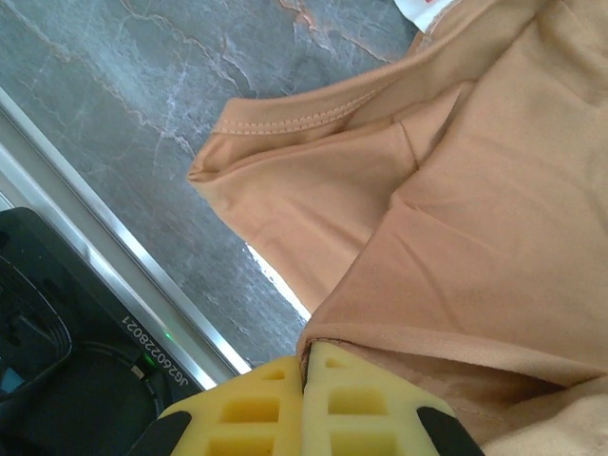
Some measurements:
Q1. Depth of pixel <215, 128> from the viewer? Report lengths in millimeters.
A1. 150

Q2. Tell me the distance from the viewpoint to pixel <53, 430>. Report lengths in millimeters.
A2. 147

Q3. From this vantage point, how far off is pixel <515, 391>? Report lengths in millimeters.
A3. 157

Q4. Camera-to-pixel <116, 413> range? Report lengths in millimeters.
A4. 164

Q5. From the camera's point of view, is pixel <75, 357> or pixel <374, 113> farther away?
A5. pixel <75, 357>

Q6. What is the depth value of pixel <565, 204>? Report lengths in millimeters.
A6. 150

Q7. How far is it from pixel <565, 204> over to pixel <515, 391>? Report lengths in millimeters.
A7. 81

